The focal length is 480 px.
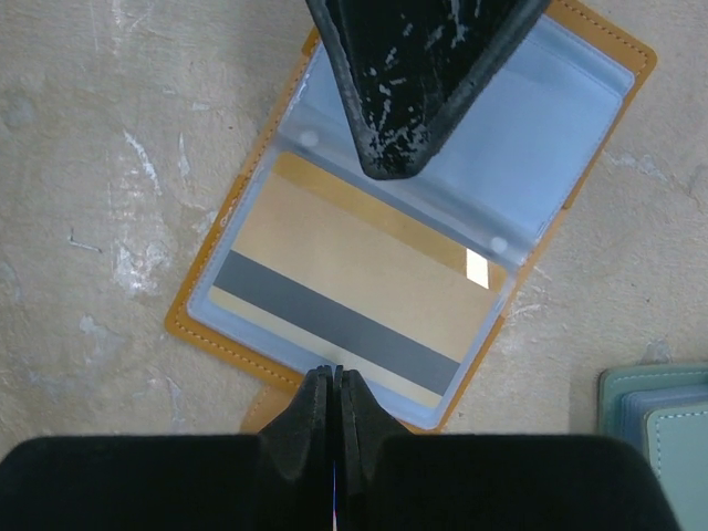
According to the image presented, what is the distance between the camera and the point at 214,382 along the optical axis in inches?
6.61

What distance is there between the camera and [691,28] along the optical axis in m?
0.17

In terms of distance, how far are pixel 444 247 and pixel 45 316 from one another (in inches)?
5.37

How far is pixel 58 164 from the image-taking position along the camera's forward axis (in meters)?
0.15

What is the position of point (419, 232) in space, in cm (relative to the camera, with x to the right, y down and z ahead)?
(2.1, -1.1, 15.8)

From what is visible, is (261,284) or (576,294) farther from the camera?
(576,294)

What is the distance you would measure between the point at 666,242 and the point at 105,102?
200mm

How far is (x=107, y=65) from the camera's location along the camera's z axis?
0.493ft

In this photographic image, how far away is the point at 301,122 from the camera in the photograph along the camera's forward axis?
150 millimetres

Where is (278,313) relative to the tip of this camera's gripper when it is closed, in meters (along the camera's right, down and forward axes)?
(-0.019, -0.022, 0.010)

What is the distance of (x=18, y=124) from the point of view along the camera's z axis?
0.492 ft

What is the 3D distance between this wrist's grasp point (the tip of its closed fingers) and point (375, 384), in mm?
21

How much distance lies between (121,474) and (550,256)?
167 mm

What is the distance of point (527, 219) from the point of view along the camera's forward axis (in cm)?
16.2

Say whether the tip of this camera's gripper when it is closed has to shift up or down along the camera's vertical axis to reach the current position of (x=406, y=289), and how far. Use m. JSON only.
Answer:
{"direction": "up", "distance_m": 0.030}

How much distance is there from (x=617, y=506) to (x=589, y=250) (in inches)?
6.29

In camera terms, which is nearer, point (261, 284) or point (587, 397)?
point (261, 284)

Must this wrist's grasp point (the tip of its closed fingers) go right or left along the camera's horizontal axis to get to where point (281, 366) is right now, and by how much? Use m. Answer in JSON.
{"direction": "left", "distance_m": 0.019}

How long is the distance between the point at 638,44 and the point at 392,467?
181 millimetres

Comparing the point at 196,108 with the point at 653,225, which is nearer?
the point at 196,108

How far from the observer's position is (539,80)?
0.507 feet

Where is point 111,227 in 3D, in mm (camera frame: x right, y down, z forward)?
(-81, -13, 157)

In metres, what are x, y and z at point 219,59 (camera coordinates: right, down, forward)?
(-0.043, -0.066, 0.153)

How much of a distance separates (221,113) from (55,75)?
0.174ft

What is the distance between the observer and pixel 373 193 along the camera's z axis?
0.15m
